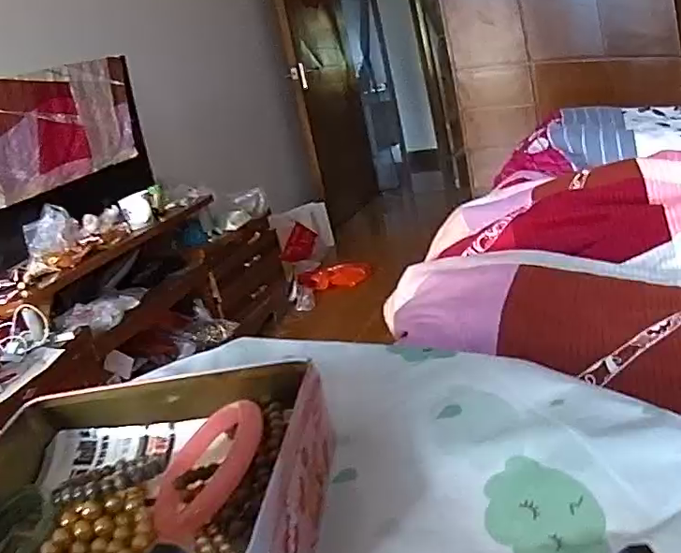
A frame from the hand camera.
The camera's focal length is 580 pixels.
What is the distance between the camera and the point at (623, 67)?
Depth: 2.51 m.
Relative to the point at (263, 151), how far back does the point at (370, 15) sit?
Roughly 1.06 m farther from the camera.
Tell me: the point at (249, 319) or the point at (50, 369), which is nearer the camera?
It's the point at (50, 369).
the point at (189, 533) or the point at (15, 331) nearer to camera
Should be the point at (189, 533).
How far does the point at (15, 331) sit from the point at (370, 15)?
They're about 3.49 m apart.
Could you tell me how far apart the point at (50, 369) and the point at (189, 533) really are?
About 1.10 m.
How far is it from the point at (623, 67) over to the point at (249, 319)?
Best guess: 2.17 m.
